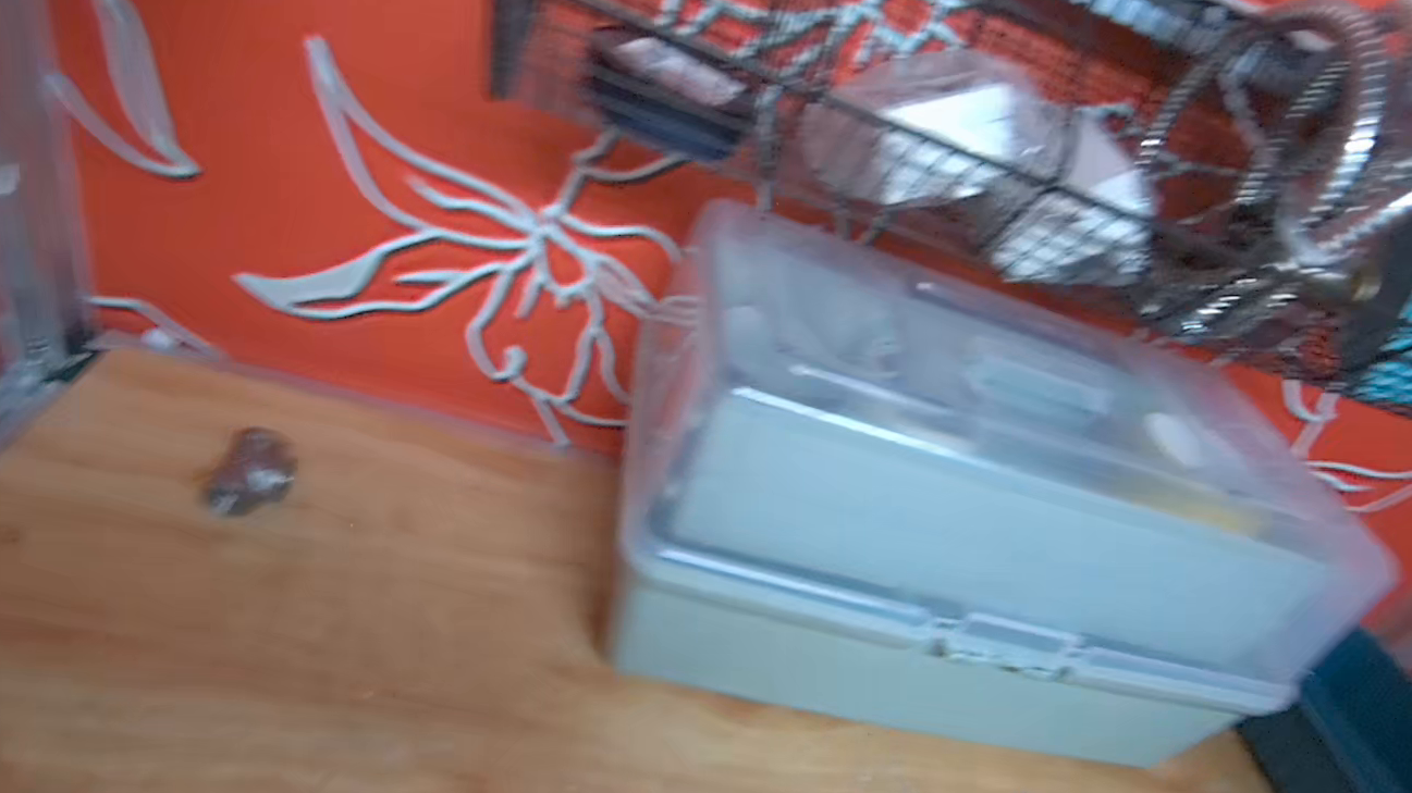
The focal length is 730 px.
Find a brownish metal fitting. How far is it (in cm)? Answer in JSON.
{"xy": [250, 471], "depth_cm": 42.6}
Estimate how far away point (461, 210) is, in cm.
47.1
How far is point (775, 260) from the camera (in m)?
0.409
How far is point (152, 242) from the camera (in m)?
0.469
